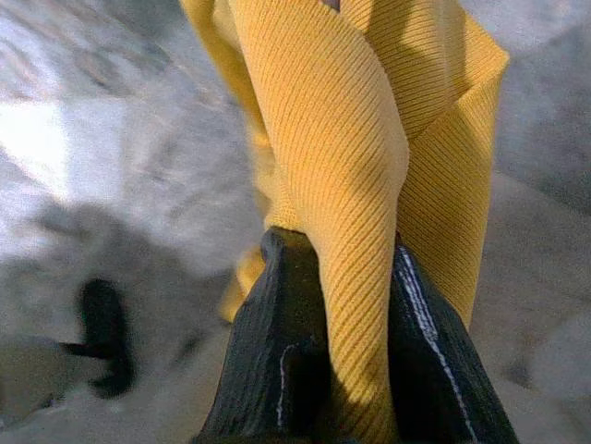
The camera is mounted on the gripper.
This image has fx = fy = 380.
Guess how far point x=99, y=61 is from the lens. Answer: ~25.0 inches
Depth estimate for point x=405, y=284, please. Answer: ~2.4 inches
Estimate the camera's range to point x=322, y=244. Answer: ~2.5 inches
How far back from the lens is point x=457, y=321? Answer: ~2.4 inches
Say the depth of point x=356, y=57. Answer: ~2.8 inches
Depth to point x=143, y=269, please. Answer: ~24.7 inches
